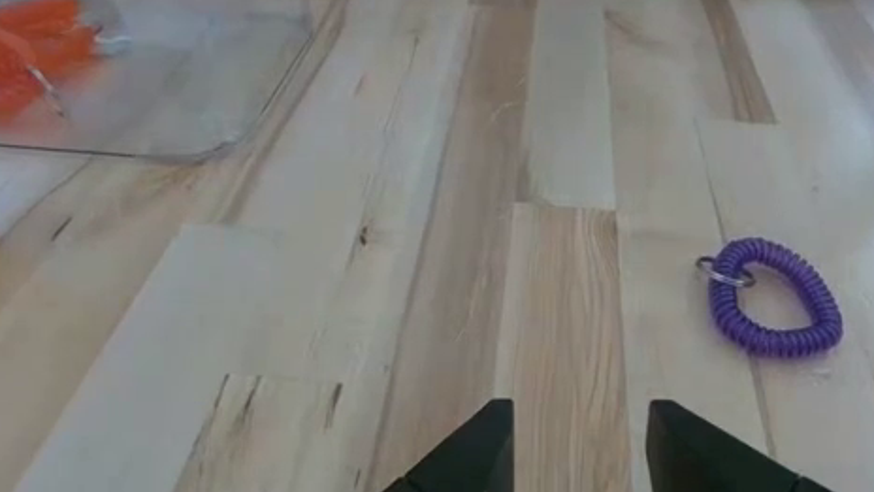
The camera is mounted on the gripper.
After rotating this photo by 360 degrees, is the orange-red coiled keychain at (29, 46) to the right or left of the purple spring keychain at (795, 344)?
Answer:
Left
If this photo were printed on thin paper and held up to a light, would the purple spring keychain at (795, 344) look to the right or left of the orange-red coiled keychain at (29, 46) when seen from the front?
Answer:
Right
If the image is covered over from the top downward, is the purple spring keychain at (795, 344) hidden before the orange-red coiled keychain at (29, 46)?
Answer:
No
